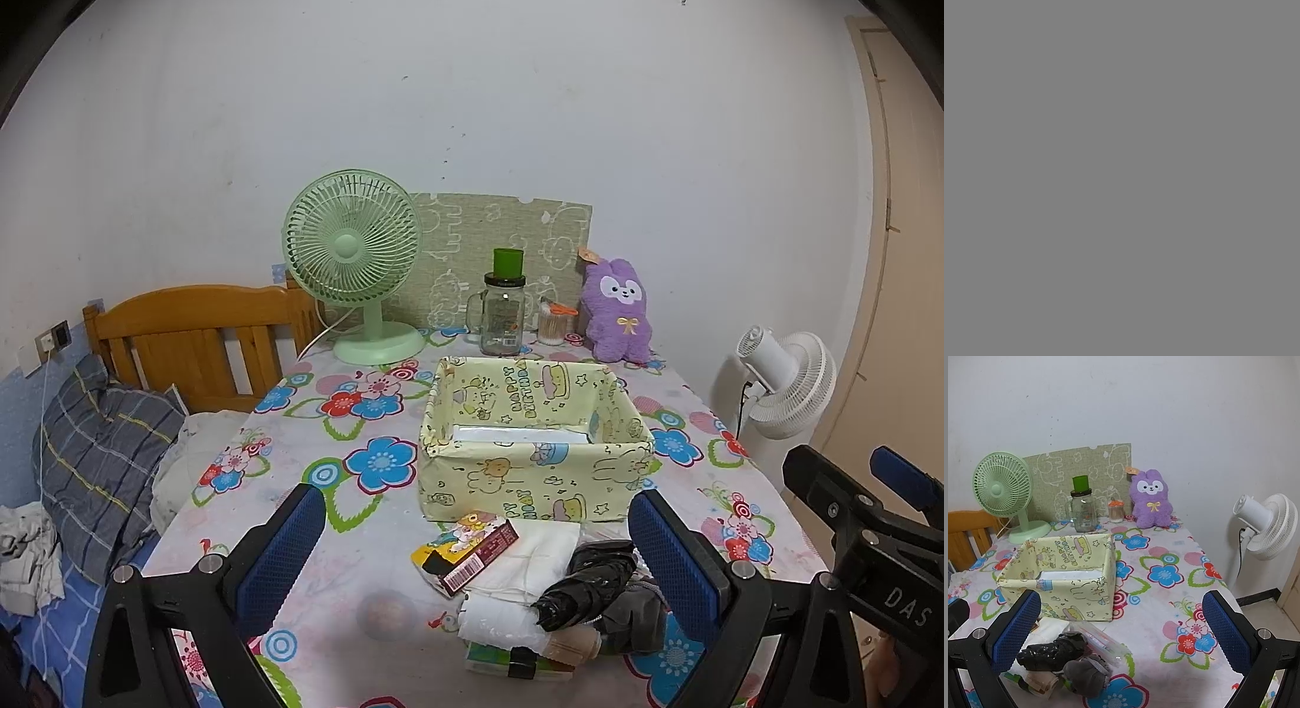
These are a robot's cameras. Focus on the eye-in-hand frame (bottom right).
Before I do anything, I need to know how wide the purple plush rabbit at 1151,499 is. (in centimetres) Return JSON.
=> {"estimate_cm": 12.5}
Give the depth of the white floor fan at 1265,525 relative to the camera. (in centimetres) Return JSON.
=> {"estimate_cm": 60.5}
